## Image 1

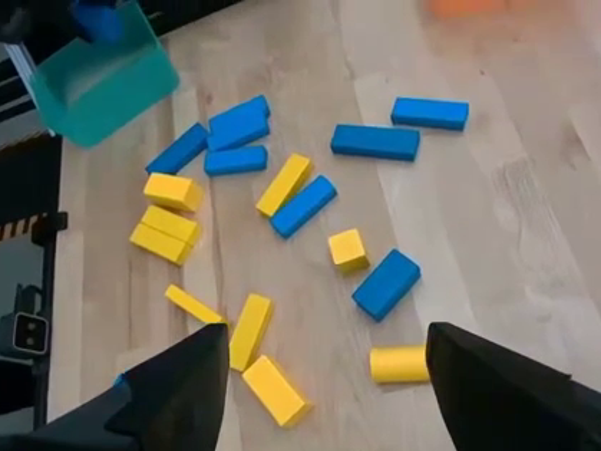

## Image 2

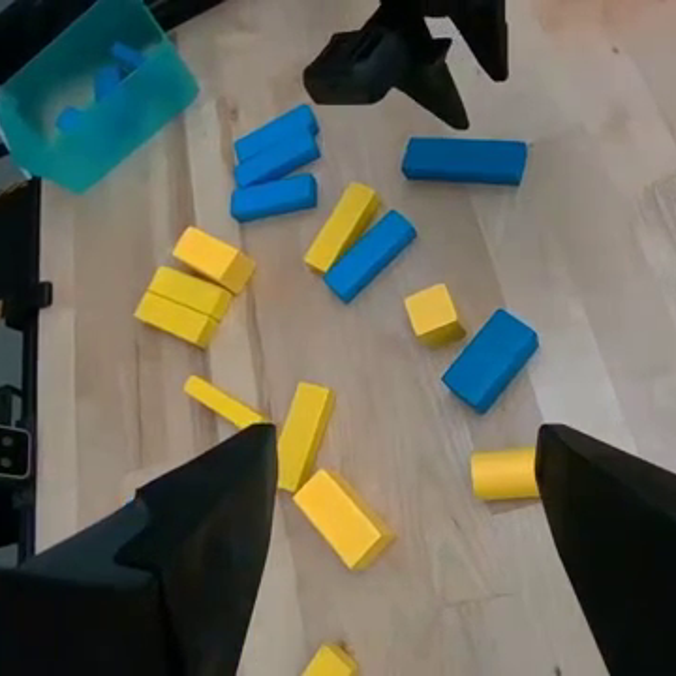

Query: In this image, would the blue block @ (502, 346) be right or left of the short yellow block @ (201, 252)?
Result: right
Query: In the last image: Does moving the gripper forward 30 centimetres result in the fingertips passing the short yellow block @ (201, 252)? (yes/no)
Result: No.
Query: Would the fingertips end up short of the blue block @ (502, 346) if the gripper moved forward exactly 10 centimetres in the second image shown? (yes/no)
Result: Yes.
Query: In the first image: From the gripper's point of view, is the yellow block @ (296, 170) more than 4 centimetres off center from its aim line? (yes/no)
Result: No.
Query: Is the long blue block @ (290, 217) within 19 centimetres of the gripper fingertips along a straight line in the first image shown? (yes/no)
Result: No.
